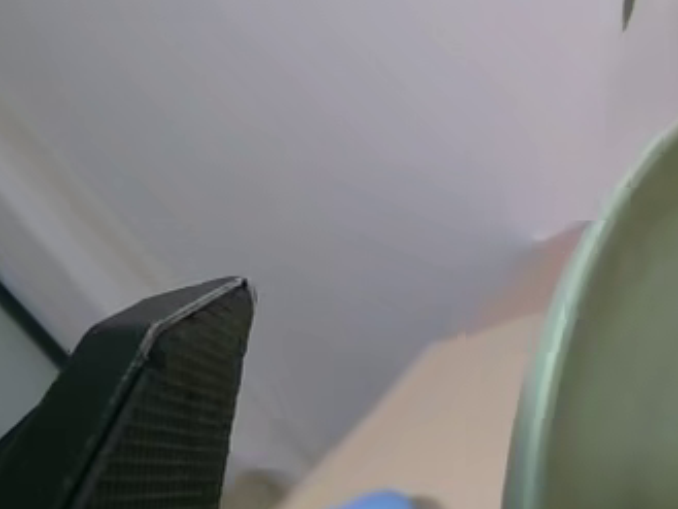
Between the surface at (625, 466) and the surface at (559, 338), how far is it? Report lengths in millimetres. Return JSON. -> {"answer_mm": 20}
Distance of the surface at (646, 174) from the lens? Report lengths in millimetres. Return JSON. -> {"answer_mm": 121}
please estimate depth for the surface at (559, 338)
Report lengths in millimetres. Return JSON. -> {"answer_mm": 109}
Tell me which of the surface at (122, 400) and the surface at (547, 411) is more distant from the lens. Return JSON. -> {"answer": "surface at (547, 411)"}
Is the separation between the surface at (633, 497) and the camera under 70 mm? Return JSON. -> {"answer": false}
Depth reading at the surface at (530, 409)? Report lengths in millimetres. Return JSON. -> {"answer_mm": 107}
The surface at (633, 497) is how far from the surface at (122, 400)? Report lengths in millimetres. Return JSON. -> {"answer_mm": 73}
